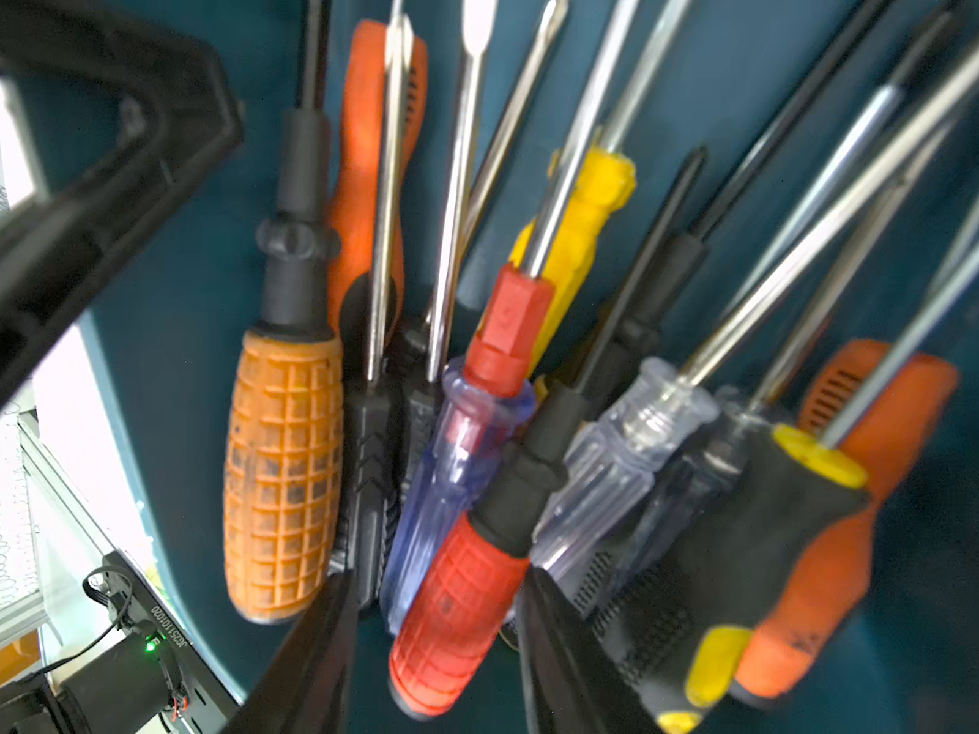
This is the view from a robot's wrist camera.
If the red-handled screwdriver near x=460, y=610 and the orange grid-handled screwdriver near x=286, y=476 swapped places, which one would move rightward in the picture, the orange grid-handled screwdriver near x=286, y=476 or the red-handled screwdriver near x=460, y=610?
the orange grid-handled screwdriver
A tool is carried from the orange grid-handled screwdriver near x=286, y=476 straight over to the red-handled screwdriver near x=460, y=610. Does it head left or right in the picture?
right
